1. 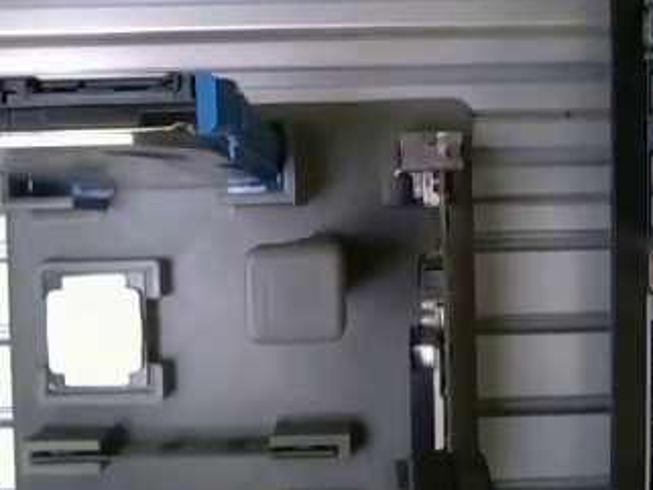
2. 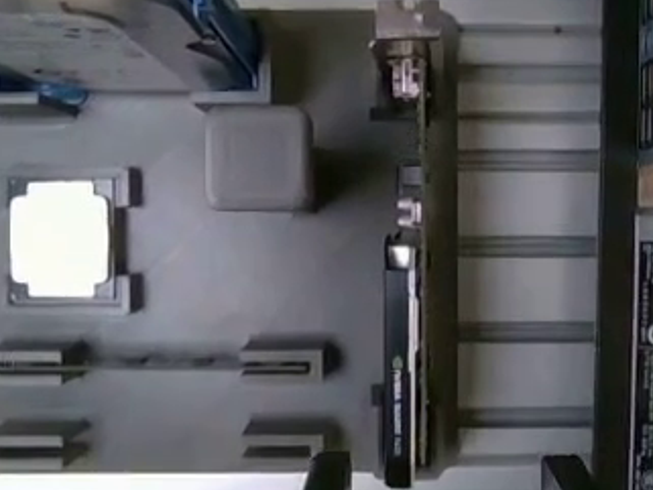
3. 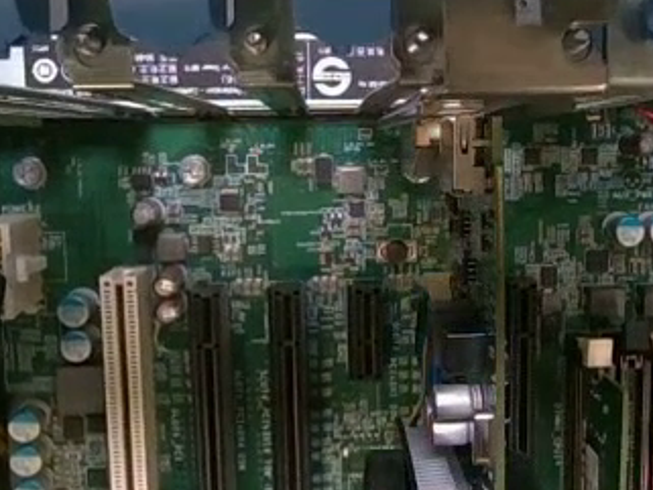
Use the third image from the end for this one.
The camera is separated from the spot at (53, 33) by 39 cm.
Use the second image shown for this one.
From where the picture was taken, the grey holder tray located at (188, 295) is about 37 cm away.
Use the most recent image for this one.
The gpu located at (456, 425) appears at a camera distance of 16 cm.
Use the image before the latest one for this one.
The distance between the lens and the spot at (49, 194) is 35 cm.
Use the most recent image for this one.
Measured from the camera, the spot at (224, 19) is 9 cm away.
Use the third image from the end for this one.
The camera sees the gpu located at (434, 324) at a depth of 31 cm.
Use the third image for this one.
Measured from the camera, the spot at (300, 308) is 21 cm away.
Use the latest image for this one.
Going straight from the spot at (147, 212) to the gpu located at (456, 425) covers 9 cm.
